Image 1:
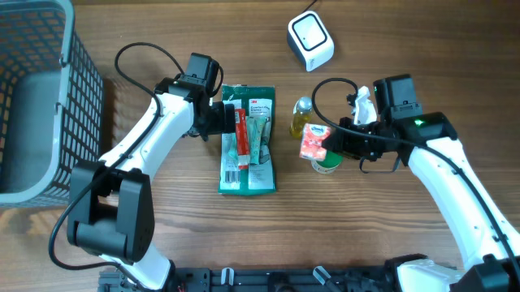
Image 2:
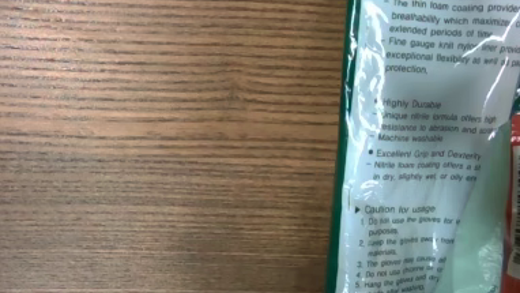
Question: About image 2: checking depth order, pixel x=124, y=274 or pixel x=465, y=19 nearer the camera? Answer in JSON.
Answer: {"result": "pixel x=465, y=19"}

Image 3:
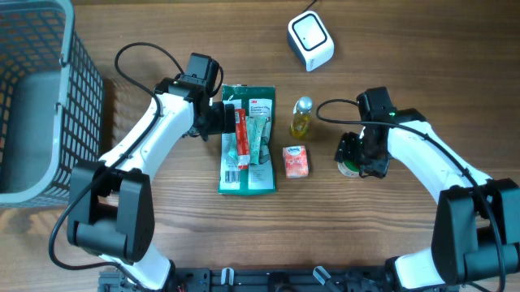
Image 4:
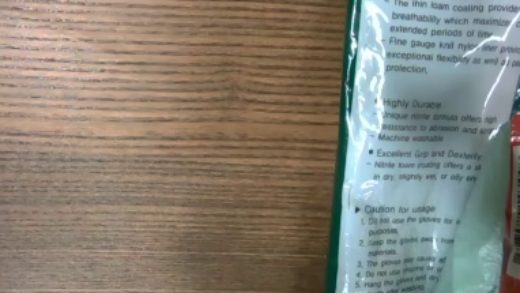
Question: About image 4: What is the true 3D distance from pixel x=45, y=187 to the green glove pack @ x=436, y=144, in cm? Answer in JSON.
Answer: {"result_cm": 12.8}

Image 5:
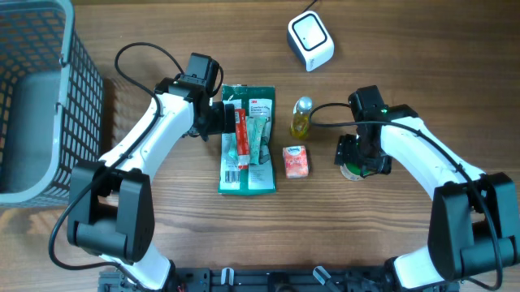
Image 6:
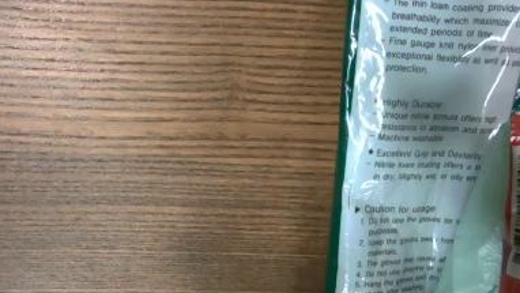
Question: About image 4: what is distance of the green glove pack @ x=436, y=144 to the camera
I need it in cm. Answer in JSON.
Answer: {"result_cm": 13.4}

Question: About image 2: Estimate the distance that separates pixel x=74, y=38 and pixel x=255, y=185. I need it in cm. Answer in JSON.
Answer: {"result_cm": 7.3}

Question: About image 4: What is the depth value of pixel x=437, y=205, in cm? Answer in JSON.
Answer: {"result_cm": 13.9}

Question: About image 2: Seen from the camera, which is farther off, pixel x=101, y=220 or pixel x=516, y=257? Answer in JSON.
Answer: {"result": "pixel x=101, y=220"}

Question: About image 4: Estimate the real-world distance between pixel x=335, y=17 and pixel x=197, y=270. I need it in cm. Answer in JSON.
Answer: {"result_cm": 9.7}

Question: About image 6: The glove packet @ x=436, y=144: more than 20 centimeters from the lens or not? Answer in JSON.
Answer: {"result": false}

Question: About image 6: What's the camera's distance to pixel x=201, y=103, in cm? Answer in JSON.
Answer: {"result_cm": 14.4}

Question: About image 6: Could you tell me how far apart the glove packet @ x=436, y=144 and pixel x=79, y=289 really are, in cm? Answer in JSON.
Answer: {"result_cm": 13.0}

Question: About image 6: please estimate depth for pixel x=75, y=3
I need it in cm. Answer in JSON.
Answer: {"result_cm": 13.9}

